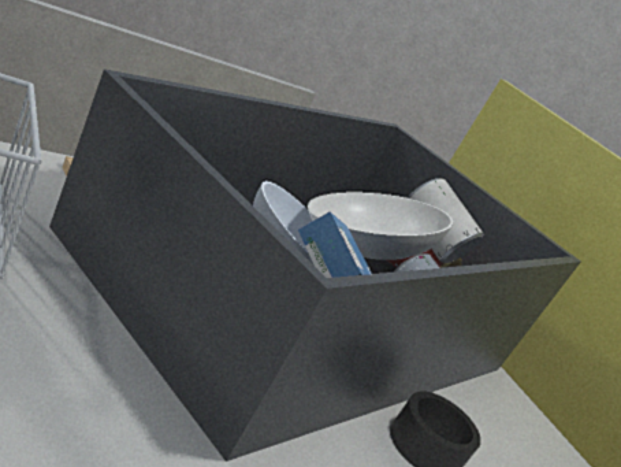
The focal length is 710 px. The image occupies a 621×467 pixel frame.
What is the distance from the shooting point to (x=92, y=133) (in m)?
0.830

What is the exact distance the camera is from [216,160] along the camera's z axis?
3.307ft

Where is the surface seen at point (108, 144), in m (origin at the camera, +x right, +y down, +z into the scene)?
(-0.230, -0.101, 0.809)

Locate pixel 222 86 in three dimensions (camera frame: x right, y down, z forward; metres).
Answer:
(-0.192, -0.317, 1.555)

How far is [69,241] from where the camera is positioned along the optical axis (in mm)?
867

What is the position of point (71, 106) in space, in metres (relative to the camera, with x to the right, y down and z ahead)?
(-0.477, -0.254, 1.422)

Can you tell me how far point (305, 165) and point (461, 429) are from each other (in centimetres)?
48.6

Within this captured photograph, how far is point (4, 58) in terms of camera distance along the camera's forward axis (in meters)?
1.310

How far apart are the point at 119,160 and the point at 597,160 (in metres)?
0.838

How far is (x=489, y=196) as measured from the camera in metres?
1.146

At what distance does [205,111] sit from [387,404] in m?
0.446

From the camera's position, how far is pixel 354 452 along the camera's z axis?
79.7 cm

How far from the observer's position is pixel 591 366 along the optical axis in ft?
3.931

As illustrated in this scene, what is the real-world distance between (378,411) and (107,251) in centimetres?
38.7

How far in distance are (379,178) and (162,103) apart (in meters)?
0.506

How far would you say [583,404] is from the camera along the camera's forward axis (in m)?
1.199

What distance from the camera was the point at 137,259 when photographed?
0.778 meters
